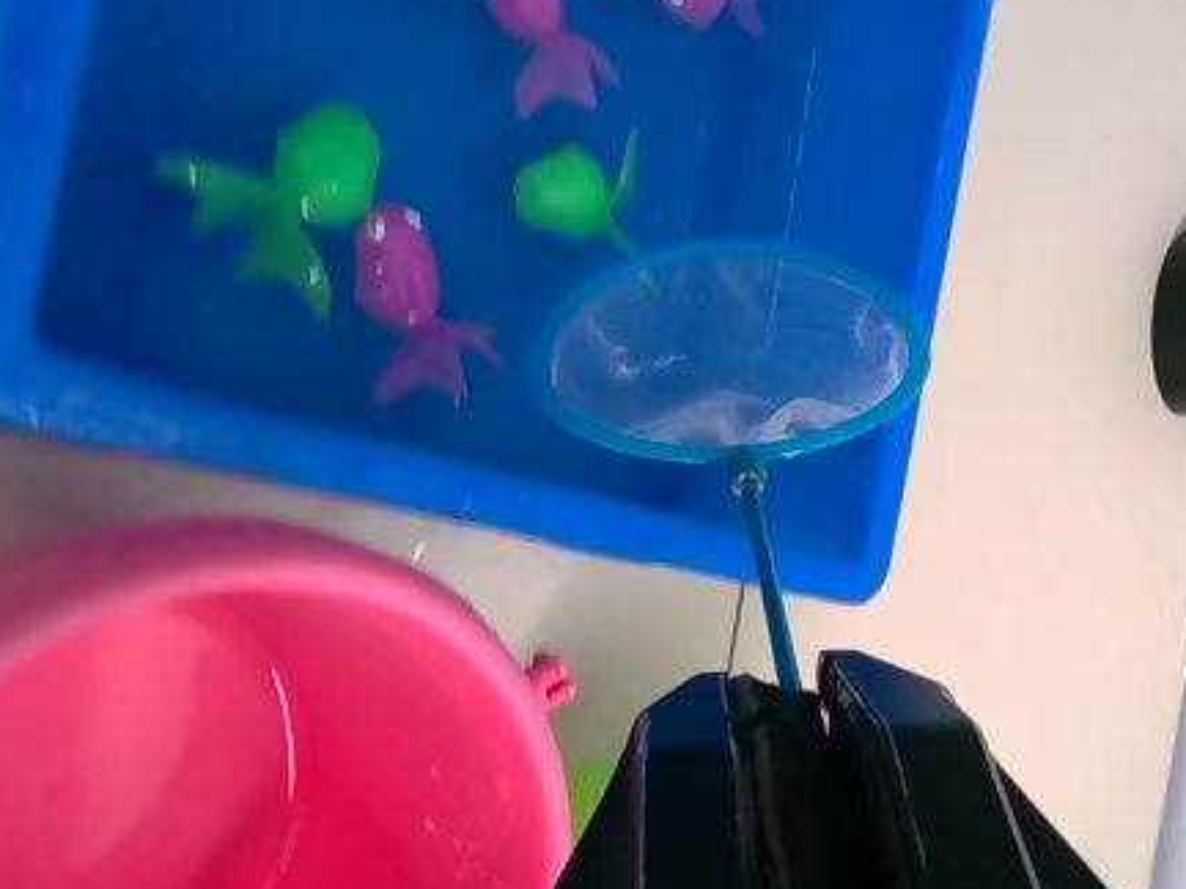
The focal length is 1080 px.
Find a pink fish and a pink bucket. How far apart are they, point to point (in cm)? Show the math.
Pink fish: pixel (396, 259), depth ≈ 20.7 cm
Pink bucket: pixel (207, 810), depth ≈ 20.3 cm
Difference in the image plane ≈ 11.1 cm
Depth difference = 20.7 − 20.3 = 0.4 cm
Distance = √(difference in the image plane² + depth difference²) = √(11.1² + 0.4²) = 11.1 cm
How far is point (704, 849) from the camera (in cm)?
6.4
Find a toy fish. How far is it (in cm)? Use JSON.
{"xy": [328, 152], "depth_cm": 19.0}
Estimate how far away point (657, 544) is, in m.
0.189
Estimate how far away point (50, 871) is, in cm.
18.6
